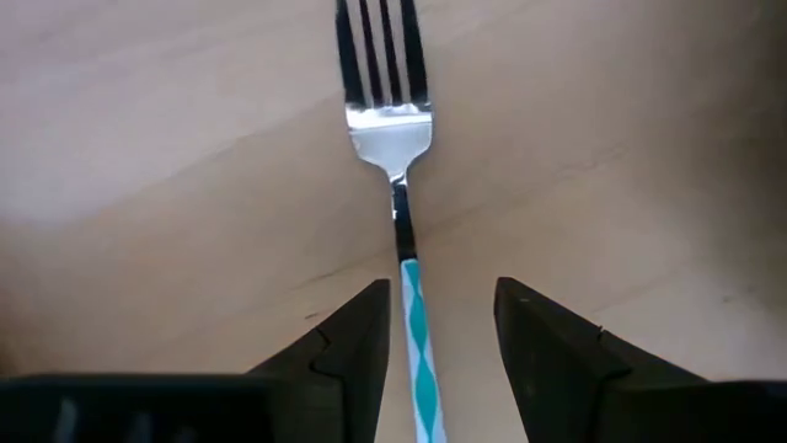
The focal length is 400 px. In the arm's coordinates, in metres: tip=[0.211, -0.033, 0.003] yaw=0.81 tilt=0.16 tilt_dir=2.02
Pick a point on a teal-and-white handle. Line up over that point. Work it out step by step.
Teal-and-white handle: at (416, 323)
Spot straight below the gripper: (427, 279)
Offset right in the picture ≈ -0.003 m
Offset up in the picture ≈ -0.014 m
Picture right, in the arm's axes = (cos(yaw), sin(yaw)) = (cos(0.81), sin(0.81)) = (0.689, 0.724)
Picture up, in the arm's axes = (-sin(yaw), cos(yaw)) = (-0.724, 0.689)
Move = offset right * picture right + offset up * picture up = -0.003 * (0.689, 0.724) + (-0.014) * (-0.724, 0.689) = (0.008, -0.012) m
Target = tip + move = (0.211, -0.033) + (0.008, -0.012) = (0.219, -0.045) m
Length of the move = sqrt(0.008^2 + (-0.012)^2) = 0.014 m
Lined up already (within 0.02 m)? 0.014 < 0.02, so yes
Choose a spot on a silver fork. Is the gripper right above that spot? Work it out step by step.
Silver fork: at (390, 123)
Spot straight below the gripper: (427, 279)
Offset right in the picture ≈ -0.011 m
Offset up in the picture ≈ 0.046 m
Picture right, in the arm's axes = (cos(yaw), sin(yaw)) = (cos(0.81), sin(0.81)) = (0.689, 0.724)
Picture up, in the arm's axes = (-sin(yaw), cos(yaw)) = (-0.724, 0.689)
Move = offset right * picture right + offset up * picture up = -0.011 * (0.689, 0.724) + 0.046 * (-0.724, 0.689) = (-0.041, 0.024) m
Target = tip + move = (0.211, -0.033) + (-0.041, 0.024) = (0.170, -0.009) m
Length of the move = sqrt((-0.041)^2 + 0.024^2) = 0.048 m
Lined up (within 0.02 m)? 0.048 >= 0.02, so no
